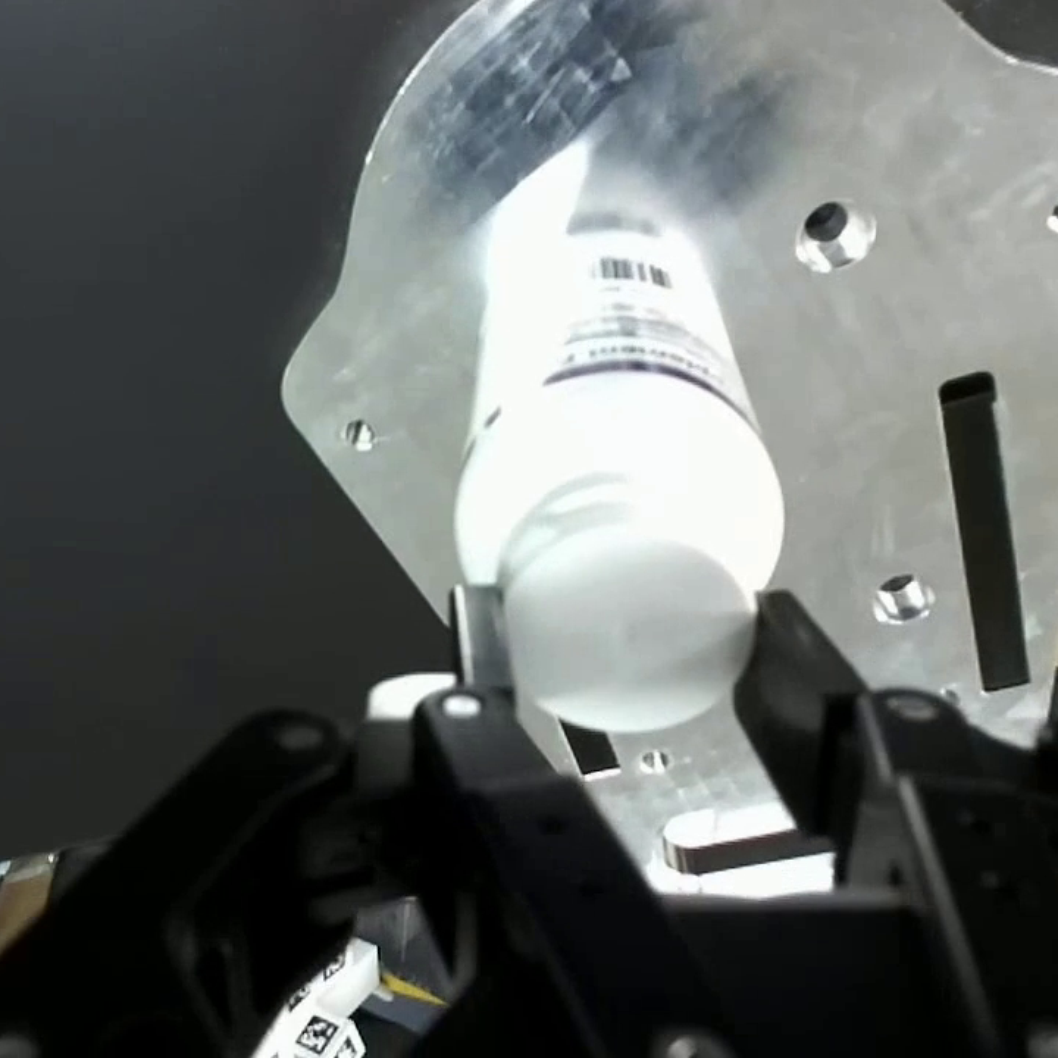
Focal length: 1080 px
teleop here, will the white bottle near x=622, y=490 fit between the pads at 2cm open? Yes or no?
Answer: no
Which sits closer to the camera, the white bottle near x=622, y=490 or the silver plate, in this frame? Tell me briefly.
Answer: The white bottle sits closer.
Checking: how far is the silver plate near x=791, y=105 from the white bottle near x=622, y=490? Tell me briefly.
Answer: Just about 10.7cm.
